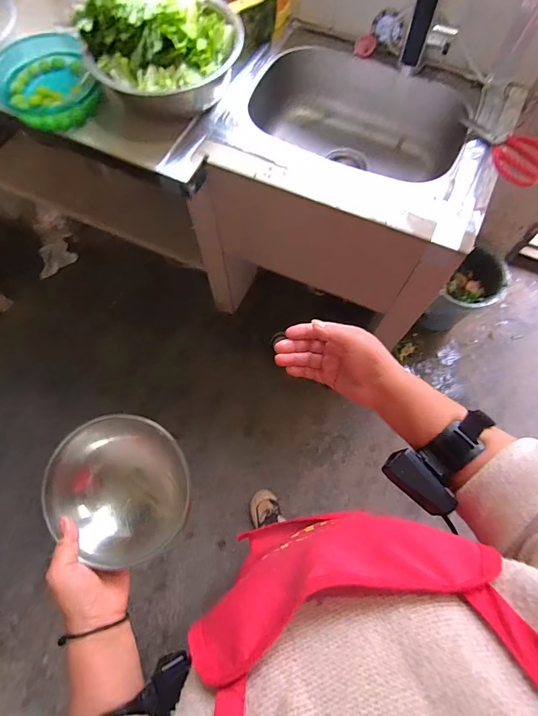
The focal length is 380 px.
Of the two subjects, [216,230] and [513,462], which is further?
[216,230]

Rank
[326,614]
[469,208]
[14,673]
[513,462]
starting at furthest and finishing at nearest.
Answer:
[14,673] → [469,208] → [513,462] → [326,614]

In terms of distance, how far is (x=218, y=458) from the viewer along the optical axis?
1348 mm

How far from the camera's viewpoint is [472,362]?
1.475 m

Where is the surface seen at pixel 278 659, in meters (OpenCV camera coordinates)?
(0.006, 0.182, 0.231)

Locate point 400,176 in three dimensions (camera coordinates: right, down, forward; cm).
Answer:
(34.6, -48.0, 101.7)

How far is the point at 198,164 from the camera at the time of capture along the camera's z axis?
0.796 m

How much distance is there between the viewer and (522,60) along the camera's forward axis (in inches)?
32.87

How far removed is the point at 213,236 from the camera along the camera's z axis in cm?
104.6

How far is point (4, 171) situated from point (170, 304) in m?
0.828

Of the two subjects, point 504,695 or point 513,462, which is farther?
point 513,462

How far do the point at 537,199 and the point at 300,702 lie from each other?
138.1 cm

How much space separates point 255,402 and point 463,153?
38.47 inches

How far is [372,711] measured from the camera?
0.616 feet

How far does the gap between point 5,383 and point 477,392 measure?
1.813 meters

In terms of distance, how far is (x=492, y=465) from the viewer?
346 millimetres

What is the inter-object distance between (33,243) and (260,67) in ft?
4.505

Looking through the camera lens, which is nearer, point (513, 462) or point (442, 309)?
point (513, 462)

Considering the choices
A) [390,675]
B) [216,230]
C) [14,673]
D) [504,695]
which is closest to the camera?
[504,695]

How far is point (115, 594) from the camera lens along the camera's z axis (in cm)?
39.1

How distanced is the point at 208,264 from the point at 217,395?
504mm

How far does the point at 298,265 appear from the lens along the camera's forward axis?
3.444ft

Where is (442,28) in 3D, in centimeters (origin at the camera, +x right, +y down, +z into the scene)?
(36.7, -69.9, 81.6)
